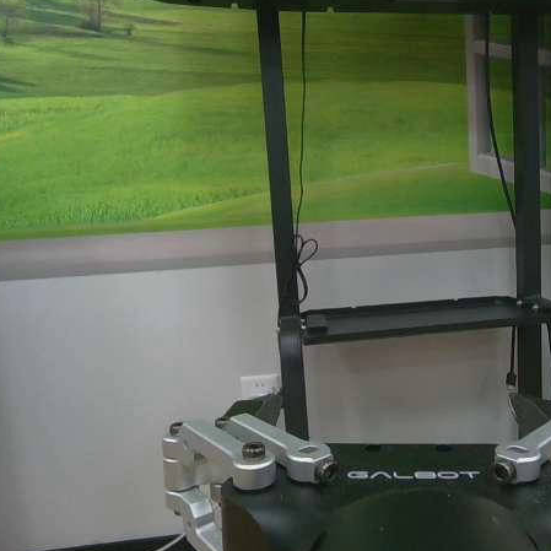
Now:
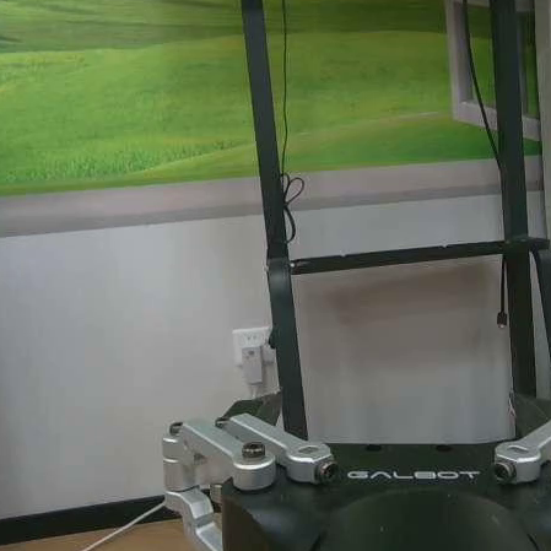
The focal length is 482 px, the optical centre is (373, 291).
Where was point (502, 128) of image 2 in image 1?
[519, 182]
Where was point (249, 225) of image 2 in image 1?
[261, 273]
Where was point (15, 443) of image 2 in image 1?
[22, 482]
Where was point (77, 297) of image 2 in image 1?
[88, 341]
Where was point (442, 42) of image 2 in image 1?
[461, 93]
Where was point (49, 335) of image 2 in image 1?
[59, 377]
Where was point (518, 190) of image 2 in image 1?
[532, 245]
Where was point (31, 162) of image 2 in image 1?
[45, 206]
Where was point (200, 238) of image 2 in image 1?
[211, 285]
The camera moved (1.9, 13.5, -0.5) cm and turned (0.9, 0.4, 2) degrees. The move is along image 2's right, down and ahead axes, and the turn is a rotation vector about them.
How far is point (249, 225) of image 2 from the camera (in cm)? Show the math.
In image 1: (261, 273)
Lens distortion: small
Corrected for the turn = (261, 273) rotated by (-0.9, -0.4, -2) degrees = (257, 285)
Disparity in y = 285 - 225 = 60 px
Pixels from centre = 285 - 291 = -6 px
Depth = (focal length * move down - pixels from centre * move ahead) / disparity = (482 * 13.5 - (-6) * (-0.5)) / 60 = (6507 - 3) / 60 = 6504 / 60 = 108.4 cm
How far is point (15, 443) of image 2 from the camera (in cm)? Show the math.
In image 1: (22, 482)
Lens distortion: small
Corrected for the turn = (22, 482) rotated by (-0.9, -0.4, -2) degrees = (22, 504)
Disparity in y = 504 - 443 = 61 px
Pixels from centre = 504 - 291 = 213 px
Depth = (focal length * move down - pixels from centre * move ahead) / disparity = (482 * 13.5 - 213 * (-0.5)) / 61 = (6507 - (-106.5)) / 61 = 6613.5 / 61 = 108.4 cm
